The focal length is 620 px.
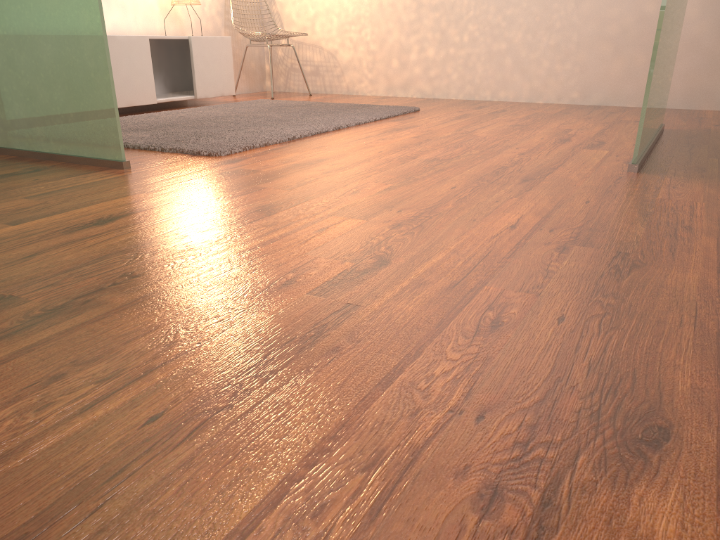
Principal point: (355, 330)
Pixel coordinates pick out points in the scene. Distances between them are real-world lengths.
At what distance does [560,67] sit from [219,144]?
9.68 ft

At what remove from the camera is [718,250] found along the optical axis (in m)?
1.35

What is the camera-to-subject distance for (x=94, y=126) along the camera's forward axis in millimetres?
2193

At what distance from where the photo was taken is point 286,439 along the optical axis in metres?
0.71

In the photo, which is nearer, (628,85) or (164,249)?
(164,249)

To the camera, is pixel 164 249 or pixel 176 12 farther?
pixel 176 12

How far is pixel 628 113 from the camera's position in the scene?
3.92 m

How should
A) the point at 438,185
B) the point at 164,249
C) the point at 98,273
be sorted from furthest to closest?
the point at 438,185 → the point at 164,249 → the point at 98,273

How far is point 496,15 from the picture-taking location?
450cm

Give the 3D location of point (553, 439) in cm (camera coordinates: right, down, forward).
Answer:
(23, 12, 71)

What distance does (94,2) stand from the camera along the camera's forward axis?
199 centimetres

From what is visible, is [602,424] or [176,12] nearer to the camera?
[602,424]

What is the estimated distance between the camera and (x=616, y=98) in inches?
171

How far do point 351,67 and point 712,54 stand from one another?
2.64 metres

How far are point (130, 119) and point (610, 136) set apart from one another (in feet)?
8.20

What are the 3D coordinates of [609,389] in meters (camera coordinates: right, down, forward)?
(0.33, 0.08, 0.81)

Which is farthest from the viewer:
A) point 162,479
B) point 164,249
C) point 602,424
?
point 164,249

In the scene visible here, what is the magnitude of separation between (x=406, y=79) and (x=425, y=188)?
3.44m

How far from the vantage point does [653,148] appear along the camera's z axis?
2636 mm

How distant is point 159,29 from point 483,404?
14.9 ft

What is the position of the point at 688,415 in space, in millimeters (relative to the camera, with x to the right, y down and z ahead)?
(405, 104, 757)

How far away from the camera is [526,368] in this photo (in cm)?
87

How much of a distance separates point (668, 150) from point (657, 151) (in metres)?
0.06
